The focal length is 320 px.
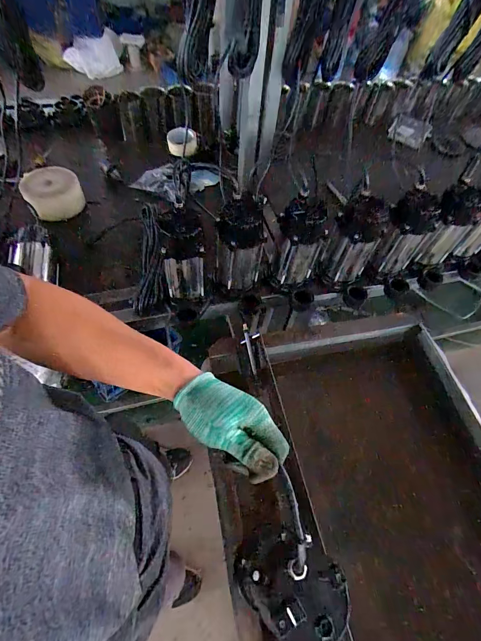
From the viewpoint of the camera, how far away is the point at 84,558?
281 mm

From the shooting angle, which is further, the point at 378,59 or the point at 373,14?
the point at 378,59

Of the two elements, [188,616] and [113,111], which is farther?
[113,111]

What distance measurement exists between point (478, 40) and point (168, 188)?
94.3 centimetres

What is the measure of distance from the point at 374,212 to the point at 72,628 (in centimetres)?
76.9

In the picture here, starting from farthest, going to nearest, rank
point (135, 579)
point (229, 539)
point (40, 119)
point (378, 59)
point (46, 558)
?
point (40, 119) > point (378, 59) > point (229, 539) > point (135, 579) > point (46, 558)

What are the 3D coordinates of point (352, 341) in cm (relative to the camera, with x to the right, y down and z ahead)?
(28.1, 5.2, 80.4)

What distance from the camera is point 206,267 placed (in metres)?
0.757

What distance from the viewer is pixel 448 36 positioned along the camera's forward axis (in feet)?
2.781

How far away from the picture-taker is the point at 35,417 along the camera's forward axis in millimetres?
266

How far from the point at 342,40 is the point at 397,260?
51.9 centimetres

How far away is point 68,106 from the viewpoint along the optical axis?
105.2 cm

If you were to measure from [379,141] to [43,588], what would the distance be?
179.5 centimetres

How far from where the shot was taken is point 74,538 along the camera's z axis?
27.4cm

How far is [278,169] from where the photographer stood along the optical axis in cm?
118.5

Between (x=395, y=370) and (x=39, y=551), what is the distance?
0.758 metres

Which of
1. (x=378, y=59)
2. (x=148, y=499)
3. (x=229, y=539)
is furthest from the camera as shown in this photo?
(x=378, y=59)

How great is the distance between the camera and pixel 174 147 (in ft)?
3.297

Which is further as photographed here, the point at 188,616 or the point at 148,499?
the point at 188,616

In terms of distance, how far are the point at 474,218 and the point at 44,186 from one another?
1.115 m

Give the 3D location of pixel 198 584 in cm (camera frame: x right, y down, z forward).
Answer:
(-13.9, 87.1, 105.3)

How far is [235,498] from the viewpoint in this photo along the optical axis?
56.9cm

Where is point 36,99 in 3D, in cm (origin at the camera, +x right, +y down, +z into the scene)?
(-67.2, -72.8, 105.3)
